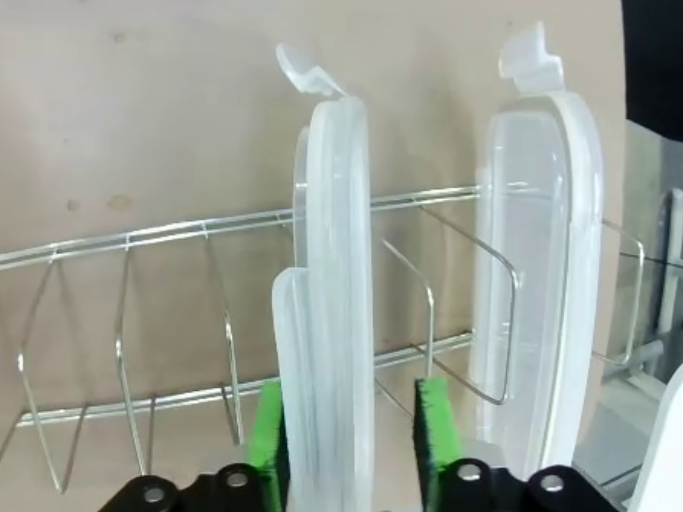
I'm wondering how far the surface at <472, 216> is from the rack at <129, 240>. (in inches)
My estimate is 7.3 in.
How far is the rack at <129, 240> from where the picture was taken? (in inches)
Approximately 10.0 in.
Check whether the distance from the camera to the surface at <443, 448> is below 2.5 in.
nope
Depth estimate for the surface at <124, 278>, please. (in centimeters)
25.6 cm.
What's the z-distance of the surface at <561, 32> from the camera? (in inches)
Close to 11.7 in.
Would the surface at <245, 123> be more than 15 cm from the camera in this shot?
yep
